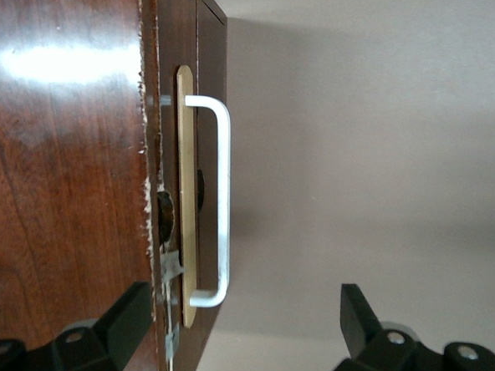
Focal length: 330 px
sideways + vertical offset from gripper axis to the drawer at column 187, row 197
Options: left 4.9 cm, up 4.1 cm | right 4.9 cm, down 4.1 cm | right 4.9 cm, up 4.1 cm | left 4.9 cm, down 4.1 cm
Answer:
left 4.9 cm, up 4.1 cm
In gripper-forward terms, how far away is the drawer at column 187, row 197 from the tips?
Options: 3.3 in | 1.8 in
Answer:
3.3 in
